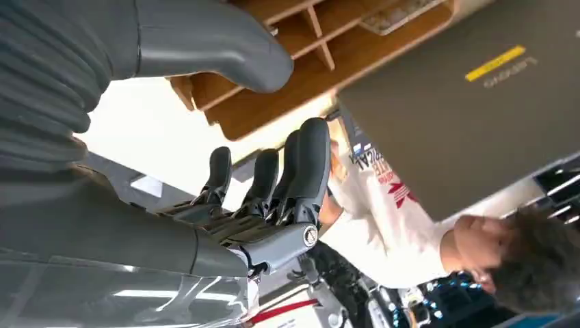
[request] depth check: the point at (390, 243) beyond the box located at (465, 116)? Write 1 for yes and 0 for no.
[reply] 1
[request] Tell me how far into the scene the point at (315, 67) sits, measured from the camera.
[reply] 23.3 centimeters
[request] Give the depth of the point at (375, 56) relative to the camera.
[reply] 22.3 centimeters
